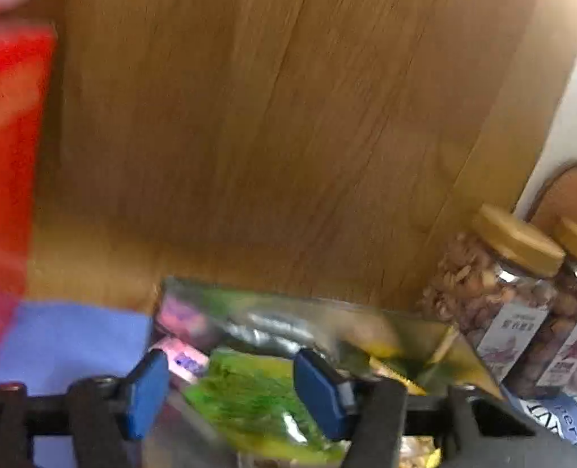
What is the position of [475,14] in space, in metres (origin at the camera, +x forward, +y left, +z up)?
(0.264, -0.145, 0.164)

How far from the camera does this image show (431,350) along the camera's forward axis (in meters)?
0.279

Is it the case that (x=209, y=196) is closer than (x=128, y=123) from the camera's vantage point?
No

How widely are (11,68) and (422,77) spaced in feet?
0.869

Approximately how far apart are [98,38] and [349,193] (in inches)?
8.53

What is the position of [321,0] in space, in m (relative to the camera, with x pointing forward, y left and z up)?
(0.246, -0.025, 0.153)

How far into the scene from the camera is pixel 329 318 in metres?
0.250

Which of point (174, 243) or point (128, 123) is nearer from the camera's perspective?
point (128, 123)

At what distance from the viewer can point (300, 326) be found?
24.5cm

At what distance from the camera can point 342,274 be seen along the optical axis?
372 millimetres

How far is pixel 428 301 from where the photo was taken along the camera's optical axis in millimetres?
367

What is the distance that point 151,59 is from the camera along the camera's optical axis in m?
0.249

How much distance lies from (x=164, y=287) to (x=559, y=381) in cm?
39.3

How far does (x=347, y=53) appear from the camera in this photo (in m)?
0.269

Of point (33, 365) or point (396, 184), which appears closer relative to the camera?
point (33, 365)

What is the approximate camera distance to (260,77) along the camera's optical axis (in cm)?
26.9

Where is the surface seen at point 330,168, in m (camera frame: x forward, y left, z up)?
(0.316, -0.032, 0.049)

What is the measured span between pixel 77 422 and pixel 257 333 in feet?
0.550

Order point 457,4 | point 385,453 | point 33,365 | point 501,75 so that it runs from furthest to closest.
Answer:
1. point 501,75
2. point 457,4
3. point 33,365
4. point 385,453

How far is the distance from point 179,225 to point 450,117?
0.230 meters

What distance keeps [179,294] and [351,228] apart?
0.581 ft

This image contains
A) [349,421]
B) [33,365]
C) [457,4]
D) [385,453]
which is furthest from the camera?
[457,4]

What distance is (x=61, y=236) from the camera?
0.950 feet
